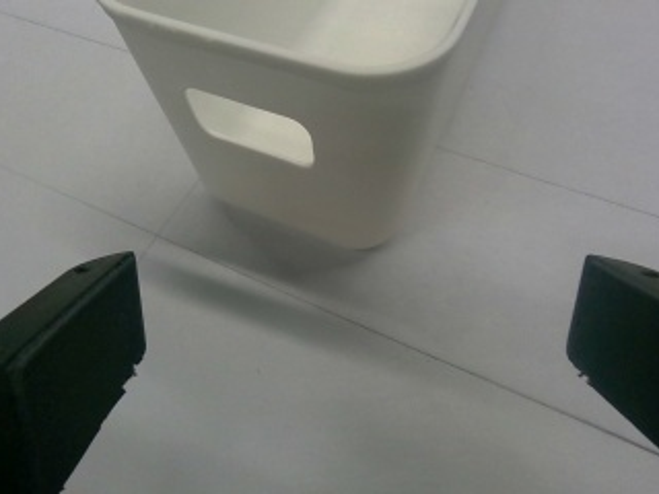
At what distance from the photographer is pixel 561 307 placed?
0.173 m

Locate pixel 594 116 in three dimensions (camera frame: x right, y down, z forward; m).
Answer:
(0.126, -0.063, 0.218)

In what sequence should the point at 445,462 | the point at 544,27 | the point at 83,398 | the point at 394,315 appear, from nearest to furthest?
the point at 83,398, the point at 445,462, the point at 394,315, the point at 544,27

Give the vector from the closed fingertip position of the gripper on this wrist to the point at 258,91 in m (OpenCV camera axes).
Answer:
(-0.022, -0.046, 0.000)

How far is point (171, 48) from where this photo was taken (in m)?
0.110

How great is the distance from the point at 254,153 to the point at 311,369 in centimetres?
7.9

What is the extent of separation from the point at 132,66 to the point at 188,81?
147 mm

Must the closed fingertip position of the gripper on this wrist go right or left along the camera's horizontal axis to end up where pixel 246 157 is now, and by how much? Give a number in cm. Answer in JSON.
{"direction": "left", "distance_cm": 3.2}

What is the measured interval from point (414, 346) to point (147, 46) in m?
0.130

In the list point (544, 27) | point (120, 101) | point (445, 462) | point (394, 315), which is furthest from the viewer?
point (544, 27)

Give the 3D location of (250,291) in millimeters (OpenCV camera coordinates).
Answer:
(-32, 18, 177)

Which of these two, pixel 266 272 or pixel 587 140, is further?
pixel 587 140

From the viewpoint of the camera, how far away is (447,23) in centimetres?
24.7

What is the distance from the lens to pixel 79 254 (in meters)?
0.186

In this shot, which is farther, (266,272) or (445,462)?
(266,272)

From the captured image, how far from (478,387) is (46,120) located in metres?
0.237

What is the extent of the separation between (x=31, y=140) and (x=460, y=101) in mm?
214

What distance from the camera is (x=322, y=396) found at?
0.519 ft

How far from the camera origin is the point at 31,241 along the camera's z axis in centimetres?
18.9

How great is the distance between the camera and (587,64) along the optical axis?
234 millimetres

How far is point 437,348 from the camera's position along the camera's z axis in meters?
0.166

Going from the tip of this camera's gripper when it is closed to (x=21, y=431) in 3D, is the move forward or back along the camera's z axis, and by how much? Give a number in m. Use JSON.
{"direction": "back", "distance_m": 0.056}

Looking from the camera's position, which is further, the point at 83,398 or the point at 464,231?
the point at 464,231

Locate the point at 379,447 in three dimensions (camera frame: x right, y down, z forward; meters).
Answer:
(0.017, 0.067, 0.150)

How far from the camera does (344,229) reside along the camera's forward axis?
6.43 inches

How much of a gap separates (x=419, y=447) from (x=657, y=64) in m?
0.227

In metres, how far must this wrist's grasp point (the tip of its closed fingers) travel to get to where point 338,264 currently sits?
0.069
